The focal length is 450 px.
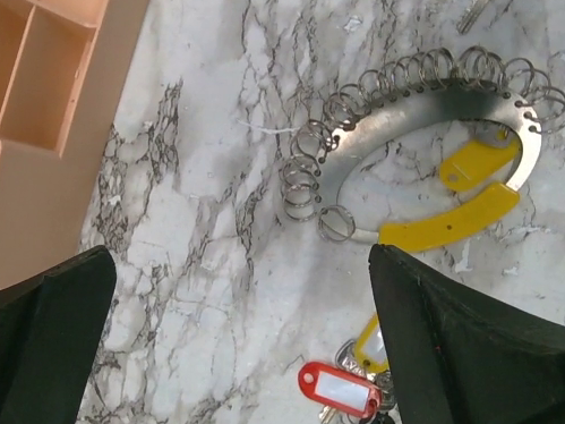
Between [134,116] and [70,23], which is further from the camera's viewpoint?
[134,116]

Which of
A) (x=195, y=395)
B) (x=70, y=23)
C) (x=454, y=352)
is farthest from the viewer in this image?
(x=195, y=395)

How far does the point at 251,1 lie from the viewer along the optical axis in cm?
28.5

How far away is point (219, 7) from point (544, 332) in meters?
0.28

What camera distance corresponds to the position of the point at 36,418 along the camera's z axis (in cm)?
9.6

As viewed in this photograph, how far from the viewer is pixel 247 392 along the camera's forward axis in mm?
276

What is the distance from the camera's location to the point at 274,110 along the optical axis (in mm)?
280

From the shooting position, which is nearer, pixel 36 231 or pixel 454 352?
pixel 454 352

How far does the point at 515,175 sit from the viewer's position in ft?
0.84

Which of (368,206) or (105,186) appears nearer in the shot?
(368,206)

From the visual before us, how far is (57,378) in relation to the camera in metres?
0.11

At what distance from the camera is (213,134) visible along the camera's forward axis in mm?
286

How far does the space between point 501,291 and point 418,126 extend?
10.5 centimetres

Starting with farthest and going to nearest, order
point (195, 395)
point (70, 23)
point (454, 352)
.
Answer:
point (195, 395) → point (70, 23) → point (454, 352)

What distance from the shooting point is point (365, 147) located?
270mm

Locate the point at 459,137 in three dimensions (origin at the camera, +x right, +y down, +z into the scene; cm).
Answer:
(10.3, -4.4, 26.2)

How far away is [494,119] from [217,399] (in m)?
0.24

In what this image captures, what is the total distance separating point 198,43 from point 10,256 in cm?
17.4

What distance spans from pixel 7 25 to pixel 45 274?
226 mm

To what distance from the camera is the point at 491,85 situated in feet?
0.84

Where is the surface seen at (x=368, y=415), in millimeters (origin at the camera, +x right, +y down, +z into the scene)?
(49, 116, 257)

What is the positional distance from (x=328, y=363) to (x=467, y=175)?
0.447 ft

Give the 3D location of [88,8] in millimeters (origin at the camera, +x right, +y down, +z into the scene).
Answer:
(-126, -133, 279)
